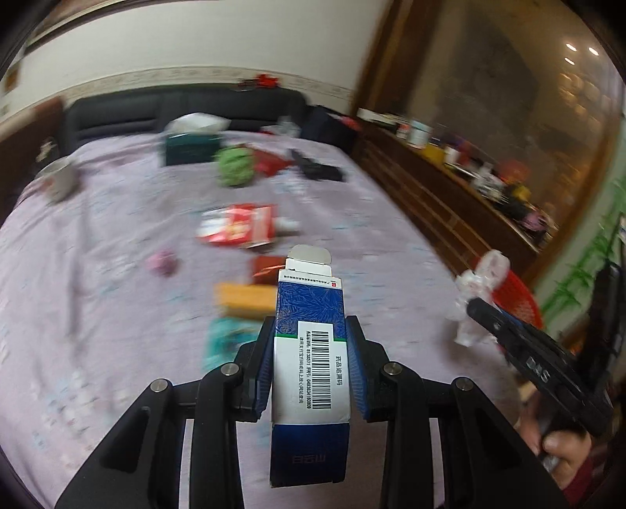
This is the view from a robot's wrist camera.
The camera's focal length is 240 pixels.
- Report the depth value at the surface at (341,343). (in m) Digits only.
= 0.104
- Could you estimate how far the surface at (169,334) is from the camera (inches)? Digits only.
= 7.5
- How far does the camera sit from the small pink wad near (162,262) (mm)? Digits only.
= 225
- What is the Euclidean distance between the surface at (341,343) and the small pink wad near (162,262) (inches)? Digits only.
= 8.5
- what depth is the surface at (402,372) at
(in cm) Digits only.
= 7.3
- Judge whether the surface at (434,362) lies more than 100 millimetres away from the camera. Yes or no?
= Yes.
